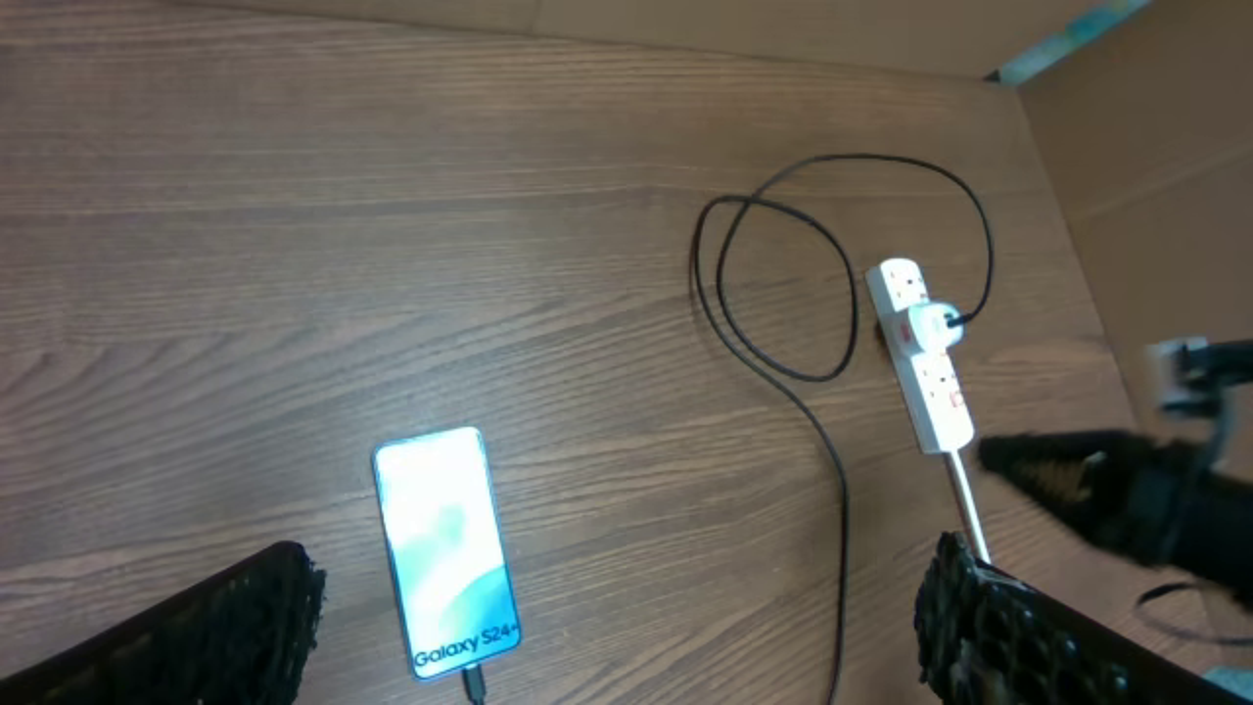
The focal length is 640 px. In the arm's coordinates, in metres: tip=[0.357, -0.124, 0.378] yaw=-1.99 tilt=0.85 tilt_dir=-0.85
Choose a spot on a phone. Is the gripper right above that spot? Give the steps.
Phone: pixel (445, 551)
Spot straight below the gripper: (381, 550)
Error right in the picture: about 0.040 m
Error up in the picture: about 0.000 m
Picture right, in the arm's axes = (cos(yaw), sin(yaw)) = (cos(-1.99), sin(-1.99)) = (-0.407, -0.913)
Picture up, in the arm's axes = (-sin(yaw), cos(yaw)) = (0.913, -0.407)
Move = error right * picture right + error up * picture up = 0.040 * (-0.407, -0.913) + 0.000 * (0.913, -0.407) = (-0.016, -0.037) m
Target = tip + move = (0.357, -0.124) + (-0.016, -0.037) = (0.341, -0.161) m
Length of the move = sqrt((-0.016)^2 + (-0.037)^2) = 0.040 m
Lined up (within 0.02 m)? 0.040 >= 0.02, so no
